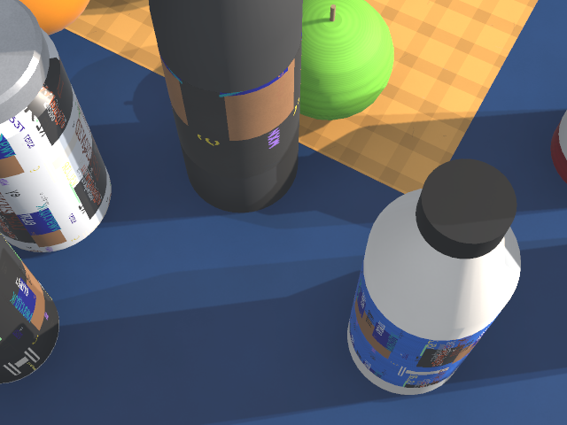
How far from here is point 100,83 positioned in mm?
472

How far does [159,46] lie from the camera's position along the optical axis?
1.100ft

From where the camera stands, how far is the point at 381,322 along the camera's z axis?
327 millimetres

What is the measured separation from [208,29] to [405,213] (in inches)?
3.81

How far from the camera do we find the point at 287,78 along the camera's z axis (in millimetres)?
345

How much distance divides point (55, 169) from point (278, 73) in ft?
0.352

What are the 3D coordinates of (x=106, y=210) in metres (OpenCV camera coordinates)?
(-0.091, -0.001, 0.432)

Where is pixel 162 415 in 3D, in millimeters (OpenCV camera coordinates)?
(-57, 96, 395)

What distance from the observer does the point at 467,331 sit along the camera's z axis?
0.308m

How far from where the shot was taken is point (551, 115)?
0.462 metres

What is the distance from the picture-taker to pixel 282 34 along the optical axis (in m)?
0.316

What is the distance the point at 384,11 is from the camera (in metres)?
0.491

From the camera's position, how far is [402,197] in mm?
316

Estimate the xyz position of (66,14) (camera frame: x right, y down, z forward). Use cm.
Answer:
(-11.8, -10.7, 45.2)
